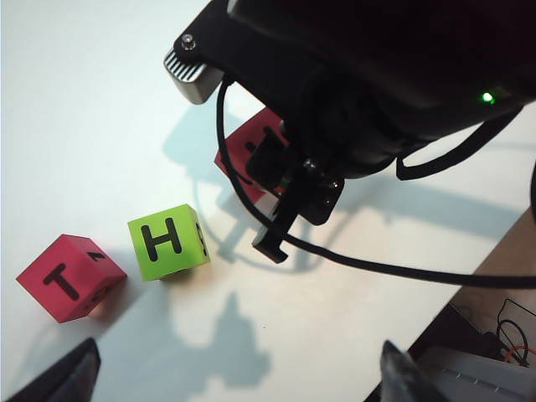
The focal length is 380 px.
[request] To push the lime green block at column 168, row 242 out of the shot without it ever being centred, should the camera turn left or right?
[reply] right
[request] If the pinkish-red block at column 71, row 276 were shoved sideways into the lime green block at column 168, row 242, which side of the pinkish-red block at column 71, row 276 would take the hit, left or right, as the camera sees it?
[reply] right
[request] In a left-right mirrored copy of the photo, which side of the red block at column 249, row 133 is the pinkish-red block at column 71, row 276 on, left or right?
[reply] right
